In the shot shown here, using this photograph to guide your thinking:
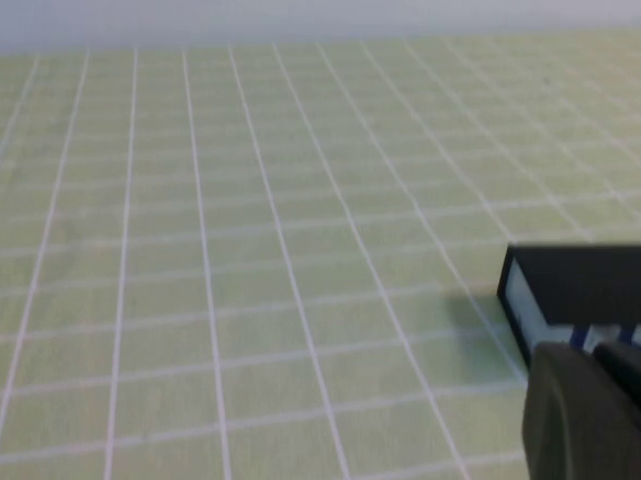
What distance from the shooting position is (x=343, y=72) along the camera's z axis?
667 mm

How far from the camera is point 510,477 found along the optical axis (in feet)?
0.898

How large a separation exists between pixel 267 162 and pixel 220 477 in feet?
0.932

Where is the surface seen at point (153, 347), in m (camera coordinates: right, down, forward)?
(-0.085, 0.055, 0.338)

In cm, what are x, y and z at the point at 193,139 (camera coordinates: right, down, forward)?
(-10.3, -8.2, 54.2)

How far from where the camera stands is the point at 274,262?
1.314 ft

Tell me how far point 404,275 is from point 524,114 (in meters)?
0.269

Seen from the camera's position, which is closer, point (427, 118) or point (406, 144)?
point (406, 144)

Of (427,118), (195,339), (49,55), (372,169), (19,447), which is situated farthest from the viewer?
(49,55)

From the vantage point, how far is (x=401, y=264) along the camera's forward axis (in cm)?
39.8

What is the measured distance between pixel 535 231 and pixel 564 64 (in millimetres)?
333

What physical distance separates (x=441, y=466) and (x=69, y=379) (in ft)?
0.585

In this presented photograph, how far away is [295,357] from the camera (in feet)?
1.090

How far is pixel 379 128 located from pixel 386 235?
0.535 ft

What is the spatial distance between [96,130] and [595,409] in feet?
1.734

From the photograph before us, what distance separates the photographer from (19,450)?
28.5 cm

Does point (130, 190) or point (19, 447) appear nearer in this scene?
point (19, 447)

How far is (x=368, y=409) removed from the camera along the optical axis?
304 mm

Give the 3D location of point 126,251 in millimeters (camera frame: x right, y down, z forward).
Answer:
(-119, 7, 410)

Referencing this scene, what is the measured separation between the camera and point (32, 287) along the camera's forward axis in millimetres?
379

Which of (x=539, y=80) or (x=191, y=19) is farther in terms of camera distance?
(x=191, y=19)

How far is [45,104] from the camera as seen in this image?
59.7cm

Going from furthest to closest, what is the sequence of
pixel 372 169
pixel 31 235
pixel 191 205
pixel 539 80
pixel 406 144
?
pixel 539 80 > pixel 406 144 > pixel 372 169 > pixel 191 205 > pixel 31 235
